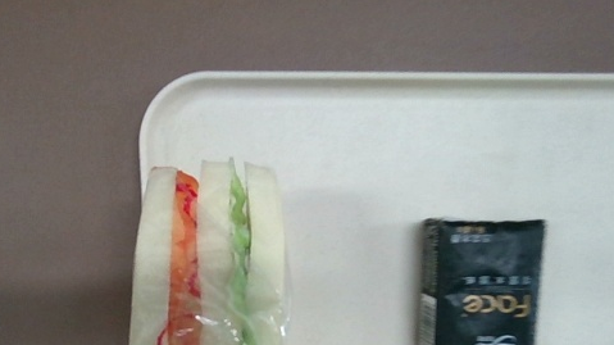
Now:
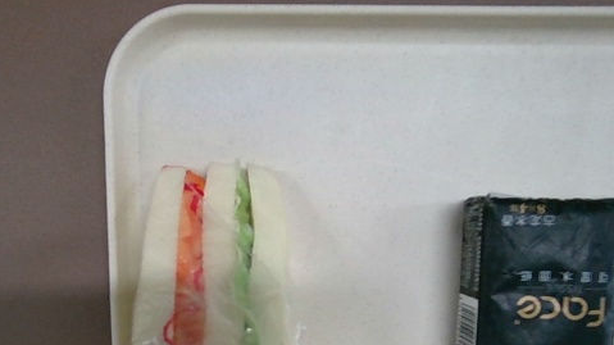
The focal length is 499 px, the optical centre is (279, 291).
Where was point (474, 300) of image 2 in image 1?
[433, 299]
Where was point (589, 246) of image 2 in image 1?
[515, 257]
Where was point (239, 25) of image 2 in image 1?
[245, 84]
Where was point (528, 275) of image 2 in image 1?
[472, 279]
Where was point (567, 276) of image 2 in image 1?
[500, 280]
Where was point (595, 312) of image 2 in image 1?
[521, 306]
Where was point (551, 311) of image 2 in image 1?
[489, 306]
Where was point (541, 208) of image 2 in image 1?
[480, 229]
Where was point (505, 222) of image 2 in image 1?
[454, 240]
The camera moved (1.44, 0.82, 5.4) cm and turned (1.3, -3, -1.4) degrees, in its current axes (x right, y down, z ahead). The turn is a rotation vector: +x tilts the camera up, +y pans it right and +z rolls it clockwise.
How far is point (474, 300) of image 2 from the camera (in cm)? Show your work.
Same point in image 1: (433, 299)
Lens distortion: small
With the camera's turn undone = (433, 299) rotated by (-1.3, 3, 1.4) degrees = (462, 315)
Disparity in y = 315 - 300 = 15 px
Pixels from centre = 315 - 291 = 24 px
Depth = (focal length × move down - pixels from centre × move ahead) / disparity = (499 × 0.82 - 24 × 5.4) / 15 = (409.18 - 129.6) / 15 = 279.58 / 15 = 18.6 cm
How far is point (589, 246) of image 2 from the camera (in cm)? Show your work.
Same point in image 1: (515, 257)
Lens distortion: small
With the camera's turn undone = (515, 257) rotated by (-1.3, 3, 1.4) degrees = (548, 274)
Disparity in x = 548 - 589 = -41 px
Pixels from centre = 548 - 279 = 269 px
Depth = (focal length × move right - pixels from centre × move ahead) / disparity = (499 × 1.44 - 269 × 5.4) / (-41) = (718.56 - 1452.6) / (-41) = -734.04 / (-41) = 17.9 cm
